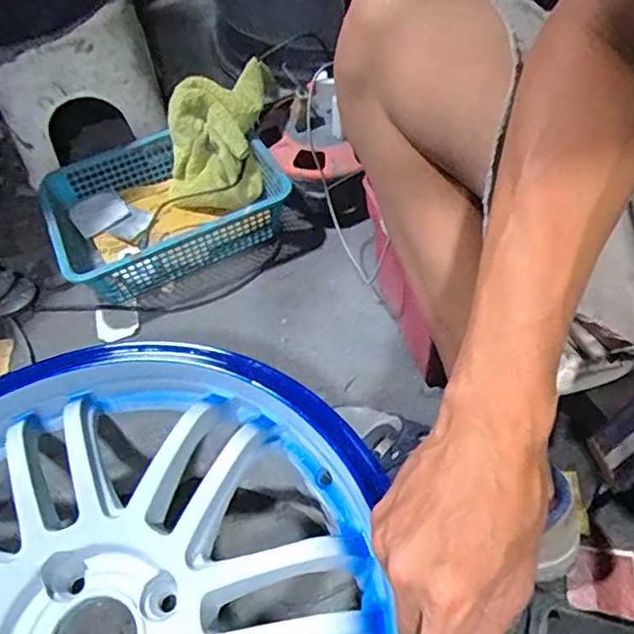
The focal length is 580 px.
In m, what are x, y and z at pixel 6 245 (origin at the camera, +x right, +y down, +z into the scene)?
(-0.451, -0.104, 0.834)

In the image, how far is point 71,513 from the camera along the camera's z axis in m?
0.574

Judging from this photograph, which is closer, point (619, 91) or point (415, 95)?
point (619, 91)

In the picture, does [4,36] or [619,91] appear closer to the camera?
[619,91]

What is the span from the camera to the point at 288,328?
0.718 meters

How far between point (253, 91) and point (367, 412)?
0.424m

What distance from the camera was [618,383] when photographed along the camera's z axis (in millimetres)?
383

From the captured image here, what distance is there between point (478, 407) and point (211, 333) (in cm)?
47.2

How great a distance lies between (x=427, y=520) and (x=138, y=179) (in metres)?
0.689

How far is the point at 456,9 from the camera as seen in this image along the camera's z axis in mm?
400

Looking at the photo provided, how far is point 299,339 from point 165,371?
252 millimetres

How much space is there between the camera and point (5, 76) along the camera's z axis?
30.05 inches

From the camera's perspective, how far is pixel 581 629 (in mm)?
500

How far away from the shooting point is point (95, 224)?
0.783 metres

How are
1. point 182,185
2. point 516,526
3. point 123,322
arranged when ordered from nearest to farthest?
point 516,526
point 123,322
point 182,185

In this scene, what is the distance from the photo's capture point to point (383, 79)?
0.406 metres

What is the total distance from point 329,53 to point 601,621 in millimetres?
786

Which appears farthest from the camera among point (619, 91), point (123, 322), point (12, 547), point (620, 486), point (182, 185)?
point (182, 185)

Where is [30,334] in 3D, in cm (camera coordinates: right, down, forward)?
(-36.5, 2.3, 73.3)

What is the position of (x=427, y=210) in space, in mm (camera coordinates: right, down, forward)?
(84, -80, 438)

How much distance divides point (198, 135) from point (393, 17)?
427 millimetres

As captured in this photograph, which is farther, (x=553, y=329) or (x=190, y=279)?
(x=190, y=279)

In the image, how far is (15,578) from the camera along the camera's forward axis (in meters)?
0.393
